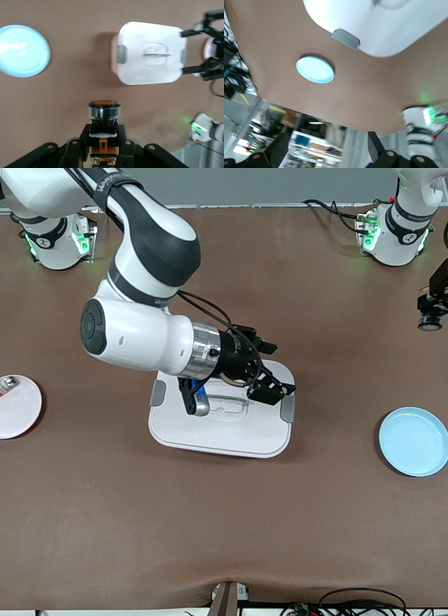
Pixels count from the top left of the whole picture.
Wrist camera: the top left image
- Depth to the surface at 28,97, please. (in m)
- 0.552 meters.
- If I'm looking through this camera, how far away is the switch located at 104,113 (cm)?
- It's roughly 13.0 centimeters from the lens.
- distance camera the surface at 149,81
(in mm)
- It's 576 millimeters away.
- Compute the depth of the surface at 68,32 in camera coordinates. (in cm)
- It's about 55.6 centimeters away.
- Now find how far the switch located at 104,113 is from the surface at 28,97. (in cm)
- Approximately 54.2 centimeters.
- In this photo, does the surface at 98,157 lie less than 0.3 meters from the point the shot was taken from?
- Yep.
